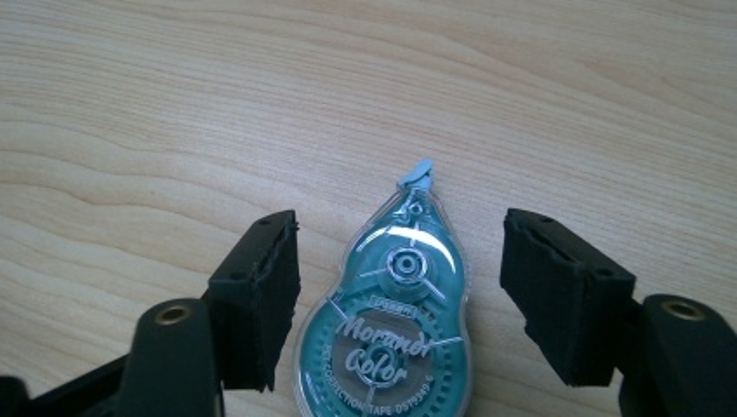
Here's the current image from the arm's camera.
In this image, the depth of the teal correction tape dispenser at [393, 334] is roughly 0.11m.
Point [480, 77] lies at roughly 0.17m from the camera.
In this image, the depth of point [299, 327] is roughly 0.13m.
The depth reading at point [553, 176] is 0.14m.
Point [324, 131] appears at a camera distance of 0.16m.
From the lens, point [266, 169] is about 0.15m away.
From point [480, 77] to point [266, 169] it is 0.10m.
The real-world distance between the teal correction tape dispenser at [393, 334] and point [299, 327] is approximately 0.04m.
